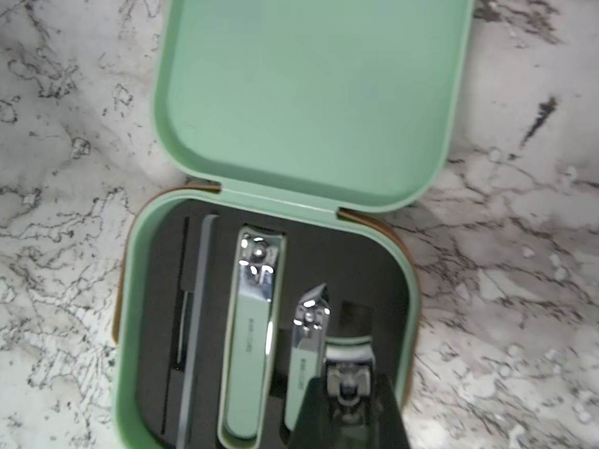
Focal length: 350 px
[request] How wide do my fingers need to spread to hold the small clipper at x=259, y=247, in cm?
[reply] About 1.6 cm.
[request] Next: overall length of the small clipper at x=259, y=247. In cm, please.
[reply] About 7.8 cm.
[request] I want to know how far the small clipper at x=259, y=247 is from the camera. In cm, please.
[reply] About 12.6 cm.
